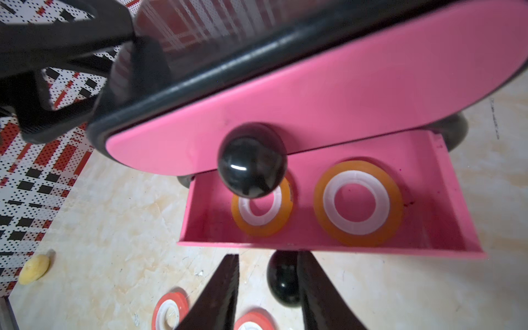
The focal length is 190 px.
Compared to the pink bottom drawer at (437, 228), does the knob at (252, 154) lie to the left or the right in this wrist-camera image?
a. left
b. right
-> a
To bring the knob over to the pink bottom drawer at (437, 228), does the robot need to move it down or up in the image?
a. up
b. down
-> b
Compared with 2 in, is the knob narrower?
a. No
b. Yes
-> b
